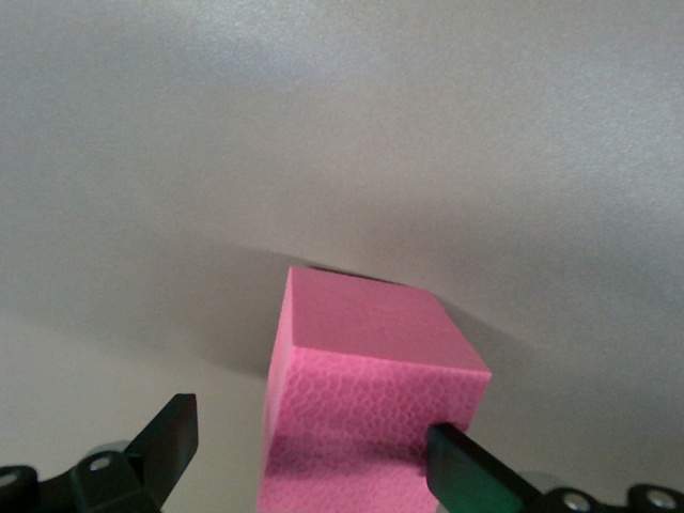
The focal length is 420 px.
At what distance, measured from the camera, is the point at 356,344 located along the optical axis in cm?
12.4

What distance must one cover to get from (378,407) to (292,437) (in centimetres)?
2.8

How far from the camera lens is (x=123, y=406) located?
8.53 inches

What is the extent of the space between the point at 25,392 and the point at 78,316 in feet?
0.212

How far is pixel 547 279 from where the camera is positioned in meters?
0.165

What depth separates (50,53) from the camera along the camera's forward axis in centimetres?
16.1

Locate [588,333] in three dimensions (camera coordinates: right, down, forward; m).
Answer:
(0.101, 0.030, 0.171)

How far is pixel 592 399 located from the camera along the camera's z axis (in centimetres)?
18.1

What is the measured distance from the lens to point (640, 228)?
155mm

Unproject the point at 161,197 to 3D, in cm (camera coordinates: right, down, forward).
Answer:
(-7.8, -2.7, 17.5)

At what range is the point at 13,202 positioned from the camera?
18.5 cm

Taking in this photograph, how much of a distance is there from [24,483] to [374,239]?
129 mm

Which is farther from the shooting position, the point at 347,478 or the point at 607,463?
the point at 607,463

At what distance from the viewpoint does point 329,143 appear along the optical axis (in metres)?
0.159

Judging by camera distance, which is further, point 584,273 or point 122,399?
point 122,399

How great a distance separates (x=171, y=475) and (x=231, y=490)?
115 mm

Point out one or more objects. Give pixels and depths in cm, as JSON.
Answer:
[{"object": "red cube", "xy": [369, 397], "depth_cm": 12.4}]

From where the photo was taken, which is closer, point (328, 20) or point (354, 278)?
point (328, 20)
